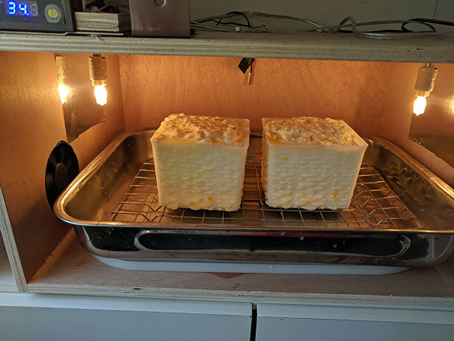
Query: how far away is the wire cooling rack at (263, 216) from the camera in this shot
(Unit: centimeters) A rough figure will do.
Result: It's about 57 centimeters away.
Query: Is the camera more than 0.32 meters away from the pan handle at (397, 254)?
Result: yes
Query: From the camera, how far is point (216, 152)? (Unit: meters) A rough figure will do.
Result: About 0.54 meters.
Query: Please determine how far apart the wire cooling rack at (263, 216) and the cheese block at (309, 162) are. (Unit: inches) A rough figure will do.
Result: ~3 inches
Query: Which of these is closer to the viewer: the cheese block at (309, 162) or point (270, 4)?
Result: Looks like the cheese block at (309, 162).
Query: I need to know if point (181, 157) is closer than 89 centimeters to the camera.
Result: yes
